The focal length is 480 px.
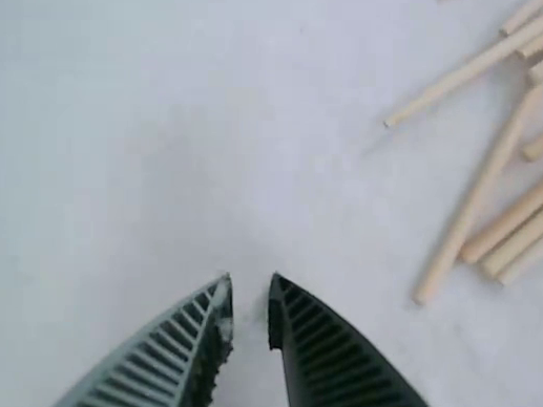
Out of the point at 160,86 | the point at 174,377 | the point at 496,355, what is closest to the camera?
the point at 174,377

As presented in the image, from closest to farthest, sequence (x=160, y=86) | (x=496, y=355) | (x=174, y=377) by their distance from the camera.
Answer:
(x=174, y=377) < (x=496, y=355) < (x=160, y=86)

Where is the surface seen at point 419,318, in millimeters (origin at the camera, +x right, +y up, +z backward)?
(48, -37, -157)

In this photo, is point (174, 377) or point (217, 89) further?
point (217, 89)

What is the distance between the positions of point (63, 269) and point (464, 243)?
0.510 ft

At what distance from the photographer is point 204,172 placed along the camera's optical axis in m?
0.19

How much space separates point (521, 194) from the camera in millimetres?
157

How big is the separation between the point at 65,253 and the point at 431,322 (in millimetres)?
146

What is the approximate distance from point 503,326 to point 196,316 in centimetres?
9.5

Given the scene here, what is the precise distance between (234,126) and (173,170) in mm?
31

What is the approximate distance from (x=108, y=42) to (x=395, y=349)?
179 mm

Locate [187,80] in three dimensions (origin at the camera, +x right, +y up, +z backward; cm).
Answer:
(-3.6, 5.3, -20.2)

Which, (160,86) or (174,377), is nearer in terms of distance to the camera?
(174,377)

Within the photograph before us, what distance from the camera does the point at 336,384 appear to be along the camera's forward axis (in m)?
0.10

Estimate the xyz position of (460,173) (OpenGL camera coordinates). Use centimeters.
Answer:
(6.3, 1.0, -16.3)

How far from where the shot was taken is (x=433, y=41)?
17.6 centimetres

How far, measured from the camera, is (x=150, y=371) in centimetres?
9.7

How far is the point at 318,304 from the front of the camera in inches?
4.82

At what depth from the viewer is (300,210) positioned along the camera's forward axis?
6.87 inches

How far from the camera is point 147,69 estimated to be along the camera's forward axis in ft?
0.69

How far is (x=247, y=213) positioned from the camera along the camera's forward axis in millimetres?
180

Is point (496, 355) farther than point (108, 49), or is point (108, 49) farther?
point (108, 49)

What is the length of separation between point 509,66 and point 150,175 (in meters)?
0.14
